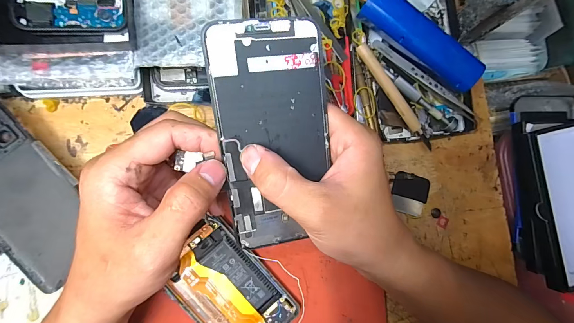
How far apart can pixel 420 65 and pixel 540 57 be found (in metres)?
0.288

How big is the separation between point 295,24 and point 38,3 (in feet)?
0.651

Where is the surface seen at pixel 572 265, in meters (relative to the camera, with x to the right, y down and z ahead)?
(0.307, 0.112, 0.296)

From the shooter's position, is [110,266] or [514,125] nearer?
[110,266]

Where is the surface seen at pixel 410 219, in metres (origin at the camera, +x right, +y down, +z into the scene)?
(0.129, 0.060, 0.300)

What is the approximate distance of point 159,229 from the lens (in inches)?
6.29

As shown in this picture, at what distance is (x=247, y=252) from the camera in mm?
277

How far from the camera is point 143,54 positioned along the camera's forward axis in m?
0.253

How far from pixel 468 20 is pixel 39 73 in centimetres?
37.6

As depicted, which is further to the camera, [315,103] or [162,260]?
[315,103]

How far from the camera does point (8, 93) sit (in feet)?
0.868

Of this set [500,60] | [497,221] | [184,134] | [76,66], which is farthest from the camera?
[500,60]

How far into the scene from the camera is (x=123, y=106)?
285mm

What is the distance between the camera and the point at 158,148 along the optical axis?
0.178m

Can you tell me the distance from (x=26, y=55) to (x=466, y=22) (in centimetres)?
38.5

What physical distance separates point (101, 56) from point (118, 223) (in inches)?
6.08

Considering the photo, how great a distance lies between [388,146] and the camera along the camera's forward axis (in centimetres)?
30.2

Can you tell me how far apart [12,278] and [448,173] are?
41.4cm

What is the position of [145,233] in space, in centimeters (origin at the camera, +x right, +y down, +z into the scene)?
(-7.3, 3.8, 16.0)

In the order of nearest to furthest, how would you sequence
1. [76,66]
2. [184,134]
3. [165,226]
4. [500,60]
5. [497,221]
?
1. [165,226]
2. [184,134]
3. [76,66]
4. [497,221]
5. [500,60]

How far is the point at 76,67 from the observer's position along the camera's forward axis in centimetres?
24.4

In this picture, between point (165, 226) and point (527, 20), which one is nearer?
point (165, 226)

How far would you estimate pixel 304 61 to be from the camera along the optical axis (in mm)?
183
